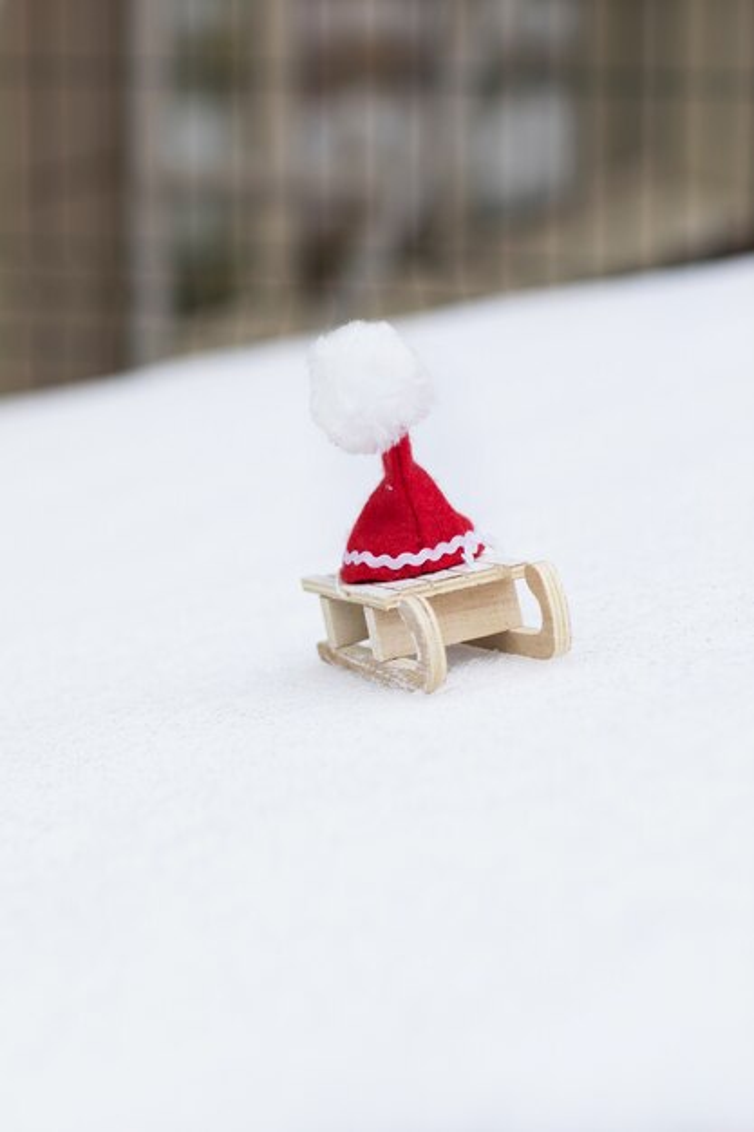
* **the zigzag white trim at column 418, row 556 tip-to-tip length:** 5.3 cm
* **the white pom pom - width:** 4.4 cm
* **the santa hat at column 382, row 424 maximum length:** 9.9 cm
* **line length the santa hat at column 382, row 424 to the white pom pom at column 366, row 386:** 1.5 cm
